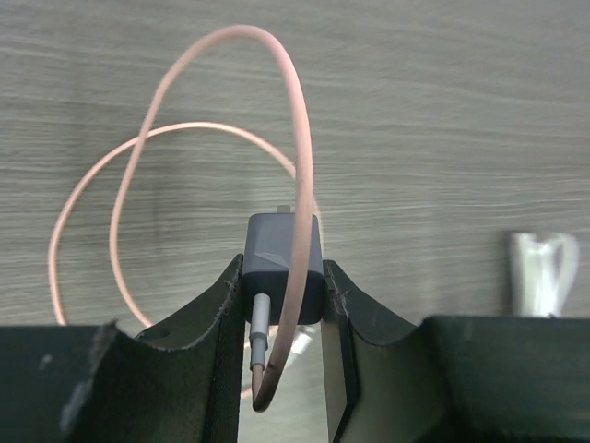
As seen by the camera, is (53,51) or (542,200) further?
(542,200)

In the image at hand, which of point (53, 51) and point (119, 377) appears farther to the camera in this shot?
point (53, 51)

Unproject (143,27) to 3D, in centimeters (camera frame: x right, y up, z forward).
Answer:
(-9.1, 11.7, 21.3)

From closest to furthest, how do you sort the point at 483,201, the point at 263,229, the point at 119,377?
1. the point at 119,377
2. the point at 263,229
3. the point at 483,201

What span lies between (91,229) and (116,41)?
110mm

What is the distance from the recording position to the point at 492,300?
0.329 metres

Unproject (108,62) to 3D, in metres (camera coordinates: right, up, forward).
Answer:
(-0.109, 0.093, 0.207)

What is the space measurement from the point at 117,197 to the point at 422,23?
26.4 cm

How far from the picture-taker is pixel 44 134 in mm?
197

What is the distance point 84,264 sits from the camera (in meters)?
0.207

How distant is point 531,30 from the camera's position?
1.099 feet

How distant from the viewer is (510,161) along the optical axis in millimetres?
331

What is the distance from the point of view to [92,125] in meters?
0.206

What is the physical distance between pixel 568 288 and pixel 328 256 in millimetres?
282

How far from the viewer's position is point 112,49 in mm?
208

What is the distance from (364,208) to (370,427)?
213mm

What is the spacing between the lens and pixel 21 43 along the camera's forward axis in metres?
0.192

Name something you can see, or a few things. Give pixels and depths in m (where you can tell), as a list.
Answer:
- boxy grey charger plug (283,259): 0.124 m
- glossy pink cable (300,165)
